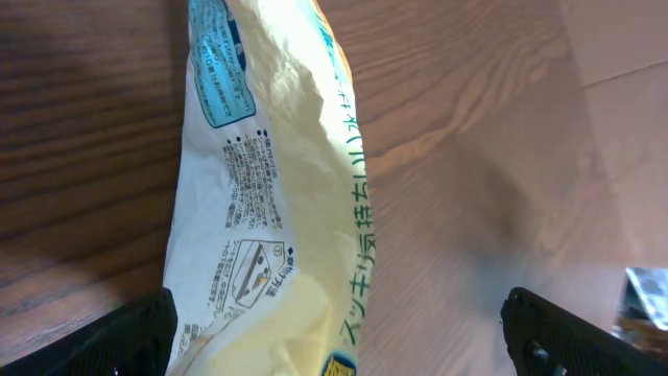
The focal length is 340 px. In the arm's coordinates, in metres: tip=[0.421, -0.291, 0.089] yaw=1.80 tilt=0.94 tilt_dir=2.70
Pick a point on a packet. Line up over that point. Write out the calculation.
Packet: at (269, 261)
Where the gripper would land: (333, 308)
Offset right in the image ≈ -0.008 m
Offset up in the image ≈ 0.013 m
Image right, in the arm's axes = (cos(yaw), sin(yaw)) = (cos(1.80), sin(1.80)) = (-0.227, 0.974)
Image up, in the arm's axes = (-sin(yaw), cos(yaw)) = (-0.974, -0.227)
Move = offset right × image right + offset up × image up = -0.008 × (-0.227, 0.974) + 0.013 × (-0.974, -0.227) = (-0.011, -0.011) m
Goal = tip + move = (0.421, -0.291) + (-0.011, -0.011) = (0.410, -0.302) m
Distance to move = √((-0.011)² + (-0.011)²) = 0.016 m
Already lined up (within 0.02 m)? 0.016 < 0.02, so yes
